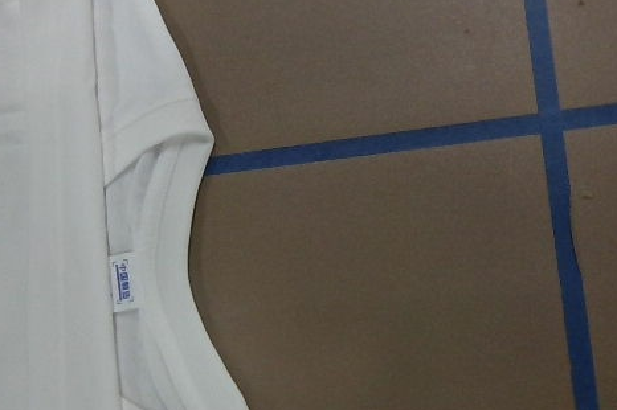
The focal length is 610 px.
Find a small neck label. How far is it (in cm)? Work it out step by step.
Position in the image: (123, 267)
Edges: (121, 254), (126, 309)
Span in the image = √((126 − 121)² + (309 − 254)²) = 55 px
Physical span ≈ 2.9 cm
Depth = focal length × physical span ÷ span in the image = 610 × 2.9 ÷ 55 = 32.2 cm
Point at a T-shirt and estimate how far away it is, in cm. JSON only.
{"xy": [64, 406], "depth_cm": 31.3}
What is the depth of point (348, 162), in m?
0.309
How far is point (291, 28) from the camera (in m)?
0.326
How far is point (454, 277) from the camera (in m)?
0.291
